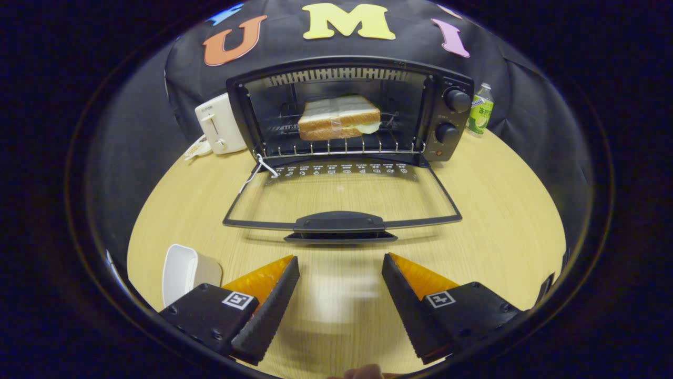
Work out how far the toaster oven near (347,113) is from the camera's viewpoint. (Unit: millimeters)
193 millimeters
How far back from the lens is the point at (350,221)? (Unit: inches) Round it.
6 inches
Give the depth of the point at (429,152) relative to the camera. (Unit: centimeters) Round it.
24 centimeters
